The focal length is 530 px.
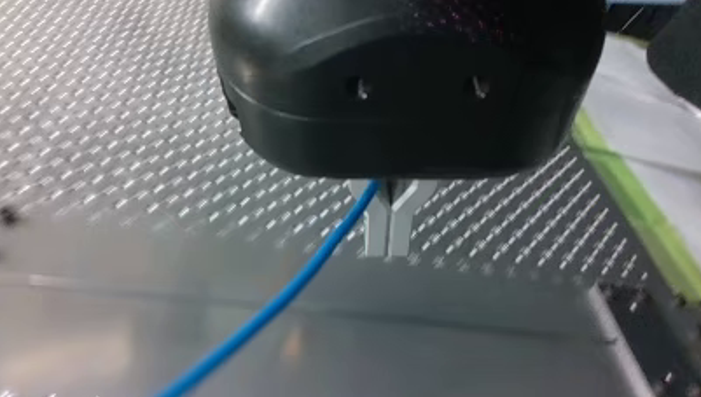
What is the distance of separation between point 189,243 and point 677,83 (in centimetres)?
89.8

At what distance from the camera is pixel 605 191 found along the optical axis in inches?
21.26

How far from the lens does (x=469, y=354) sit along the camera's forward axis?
0.34 metres

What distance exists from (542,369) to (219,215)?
9.46 inches

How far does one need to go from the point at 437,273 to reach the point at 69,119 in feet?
0.98

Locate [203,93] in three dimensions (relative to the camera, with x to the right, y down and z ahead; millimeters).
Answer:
(-132, -94, 481)

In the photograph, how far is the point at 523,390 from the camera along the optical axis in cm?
32.7

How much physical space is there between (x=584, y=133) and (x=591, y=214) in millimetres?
165

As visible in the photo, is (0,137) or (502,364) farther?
(0,137)

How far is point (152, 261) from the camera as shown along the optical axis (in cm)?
32.7

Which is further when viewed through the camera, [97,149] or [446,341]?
[97,149]

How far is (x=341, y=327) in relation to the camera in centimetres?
32.6

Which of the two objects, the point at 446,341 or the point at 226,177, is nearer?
the point at 446,341

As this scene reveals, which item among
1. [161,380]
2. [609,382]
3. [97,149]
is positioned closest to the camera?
[161,380]

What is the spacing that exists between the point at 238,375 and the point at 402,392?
3.71 inches

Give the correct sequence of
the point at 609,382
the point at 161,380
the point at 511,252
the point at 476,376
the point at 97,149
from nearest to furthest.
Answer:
the point at 161,380, the point at 476,376, the point at 609,382, the point at 97,149, the point at 511,252

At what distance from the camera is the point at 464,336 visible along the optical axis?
348mm

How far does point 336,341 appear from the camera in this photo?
1.043ft

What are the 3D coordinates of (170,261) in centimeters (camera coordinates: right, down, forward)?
(-11.2, 3.9, 33.1)

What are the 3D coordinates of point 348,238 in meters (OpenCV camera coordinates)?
(-0.001, 0.030, 0.389)

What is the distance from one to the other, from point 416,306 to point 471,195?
0.498ft

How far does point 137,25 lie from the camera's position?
1.773 ft

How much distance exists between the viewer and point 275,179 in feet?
1.37
